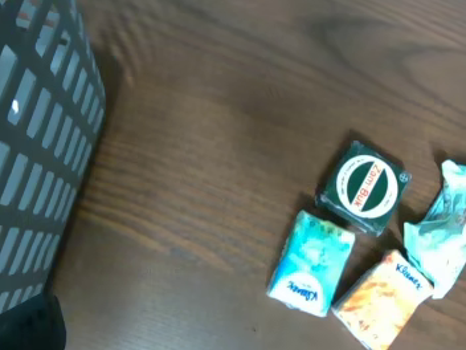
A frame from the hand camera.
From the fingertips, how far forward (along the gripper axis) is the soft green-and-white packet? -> about 22.8 centimeters
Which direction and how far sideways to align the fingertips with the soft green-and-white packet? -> right 14.5 centimeters
